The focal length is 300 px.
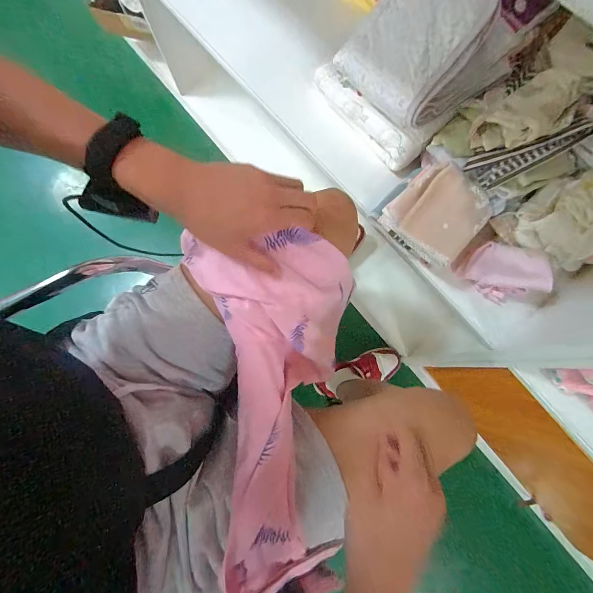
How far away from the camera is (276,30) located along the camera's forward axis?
0.900 meters

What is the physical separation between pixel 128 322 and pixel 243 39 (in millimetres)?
982

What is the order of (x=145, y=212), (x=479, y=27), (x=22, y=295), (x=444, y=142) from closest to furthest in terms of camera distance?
(x=145, y=212)
(x=22, y=295)
(x=479, y=27)
(x=444, y=142)

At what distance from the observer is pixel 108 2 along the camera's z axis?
41.63 inches

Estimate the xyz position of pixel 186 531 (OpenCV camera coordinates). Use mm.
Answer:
(-125, 267, 344)

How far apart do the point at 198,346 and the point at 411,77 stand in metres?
0.493

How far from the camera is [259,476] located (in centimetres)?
34.7

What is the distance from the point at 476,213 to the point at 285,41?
2.822ft

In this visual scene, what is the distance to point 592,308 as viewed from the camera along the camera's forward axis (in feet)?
1.399

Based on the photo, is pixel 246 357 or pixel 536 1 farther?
pixel 536 1

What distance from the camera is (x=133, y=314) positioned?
1.297ft

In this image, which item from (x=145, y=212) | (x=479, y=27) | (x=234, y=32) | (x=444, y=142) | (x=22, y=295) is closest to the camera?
(x=145, y=212)

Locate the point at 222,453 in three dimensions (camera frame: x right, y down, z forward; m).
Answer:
(-0.095, 0.202, 0.391)

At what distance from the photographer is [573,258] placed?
1.485 ft

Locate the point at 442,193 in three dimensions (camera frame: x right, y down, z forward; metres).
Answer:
(0.218, -0.153, 0.453)

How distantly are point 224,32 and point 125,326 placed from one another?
3.246 ft

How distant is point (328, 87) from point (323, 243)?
1.228 feet

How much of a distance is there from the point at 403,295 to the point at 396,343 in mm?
155

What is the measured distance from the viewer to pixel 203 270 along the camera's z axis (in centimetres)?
36.8

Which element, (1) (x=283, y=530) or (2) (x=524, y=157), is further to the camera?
(2) (x=524, y=157)

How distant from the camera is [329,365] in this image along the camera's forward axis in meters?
0.459

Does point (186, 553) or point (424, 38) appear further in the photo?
point (424, 38)

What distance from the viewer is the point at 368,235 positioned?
944 millimetres
